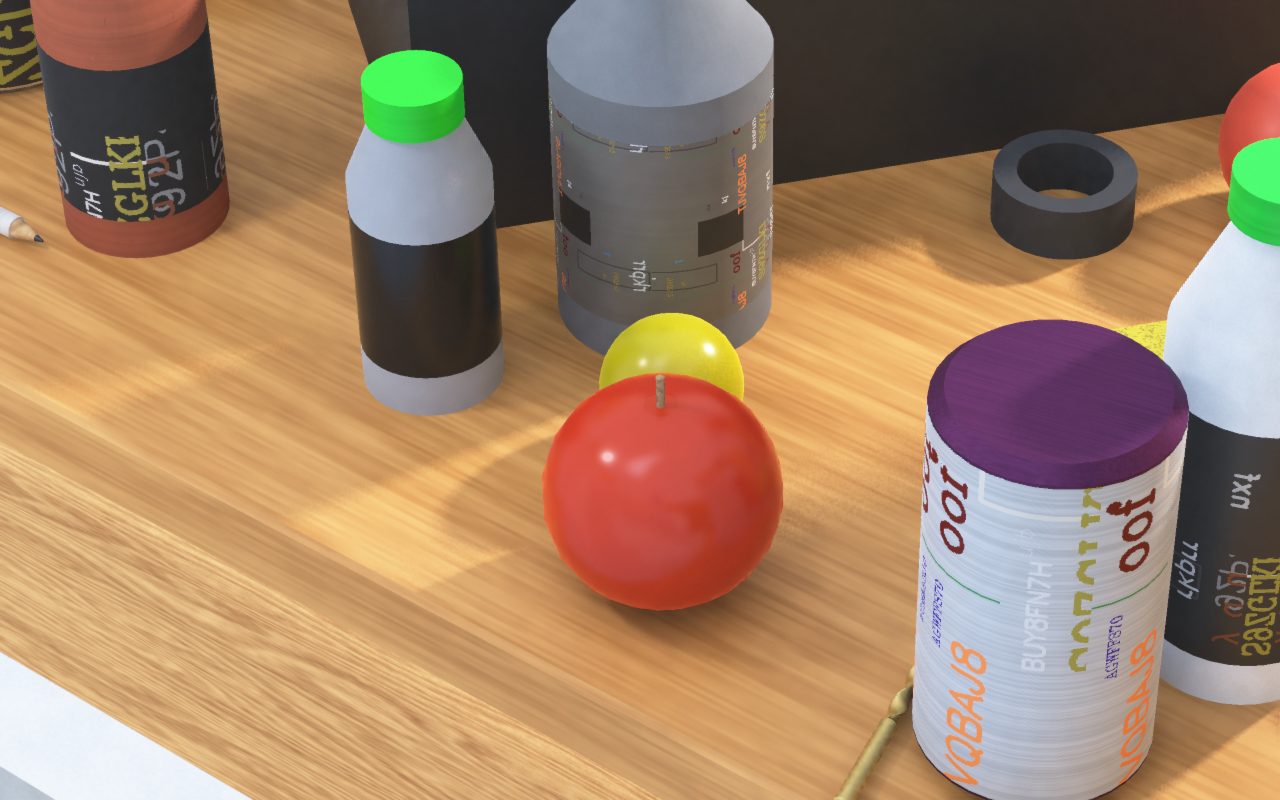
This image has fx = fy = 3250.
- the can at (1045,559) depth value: 814 mm.
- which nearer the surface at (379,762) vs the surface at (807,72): The surface at (807,72).
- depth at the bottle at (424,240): 968 mm.
